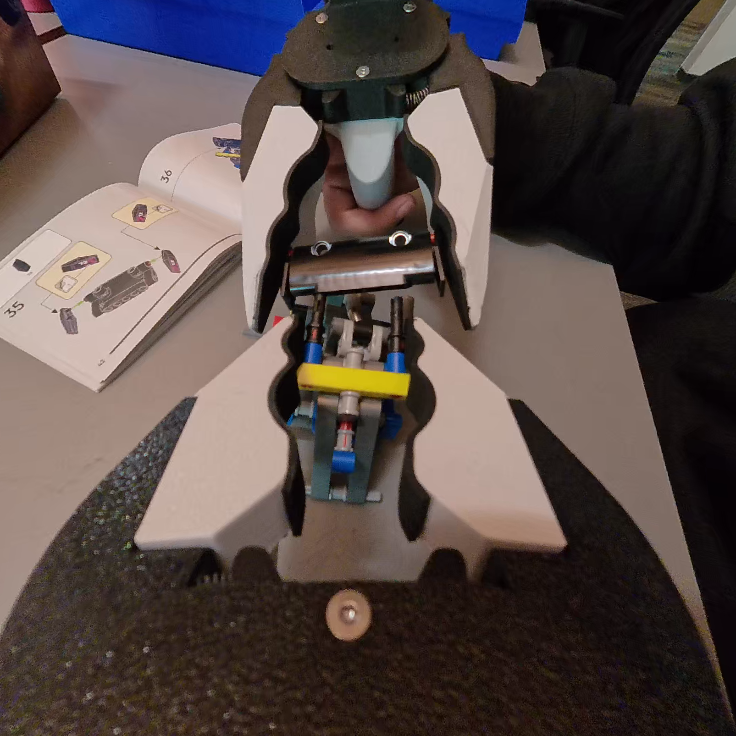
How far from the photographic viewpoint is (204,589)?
2.05 inches

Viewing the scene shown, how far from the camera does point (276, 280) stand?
0.15m

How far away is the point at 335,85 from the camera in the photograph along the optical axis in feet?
0.51

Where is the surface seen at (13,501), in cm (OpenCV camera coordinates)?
(-14.7, 5.5, 14.7)

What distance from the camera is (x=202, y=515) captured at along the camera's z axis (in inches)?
2.59

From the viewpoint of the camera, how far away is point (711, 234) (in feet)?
0.85

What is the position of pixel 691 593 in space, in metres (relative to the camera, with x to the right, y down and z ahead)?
(0.139, 0.097, 0.168)

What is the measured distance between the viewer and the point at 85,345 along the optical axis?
18.5 cm

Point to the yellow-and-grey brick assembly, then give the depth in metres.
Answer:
(352, 380), 0.131 metres

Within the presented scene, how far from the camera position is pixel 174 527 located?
64 mm

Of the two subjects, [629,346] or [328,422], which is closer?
[328,422]

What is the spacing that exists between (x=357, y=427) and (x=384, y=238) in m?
0.07

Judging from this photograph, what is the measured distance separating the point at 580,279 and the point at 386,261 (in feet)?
0.67

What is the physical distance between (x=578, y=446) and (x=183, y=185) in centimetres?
30.2

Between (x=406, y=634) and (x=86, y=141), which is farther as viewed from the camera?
(x=86, y=141)

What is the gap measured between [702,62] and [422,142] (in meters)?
4.34

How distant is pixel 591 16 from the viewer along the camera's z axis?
27.89 inches

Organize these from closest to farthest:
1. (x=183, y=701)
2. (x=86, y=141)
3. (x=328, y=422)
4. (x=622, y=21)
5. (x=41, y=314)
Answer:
(x=183, y=701) → (x=328, y=422) → (x=41, y=314) → (x=86, y=141) → (x=622, y=21)
